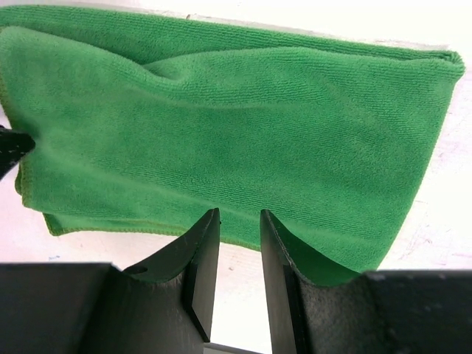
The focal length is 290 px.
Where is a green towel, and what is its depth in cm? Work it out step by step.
Location: (161, 119)
Edges: (6, 113), (427, 163)
Span in the image = sqrt((427 - 6)^2 + (163 - 113)^2) = 424 px
Real span ≈ 27.0 cm
Distance = focal length * real span / span in the image = 290 * 27.0 / 424 = 18.5 cm
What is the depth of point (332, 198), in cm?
19.4
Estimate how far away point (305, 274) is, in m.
0.069
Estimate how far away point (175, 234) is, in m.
0.237
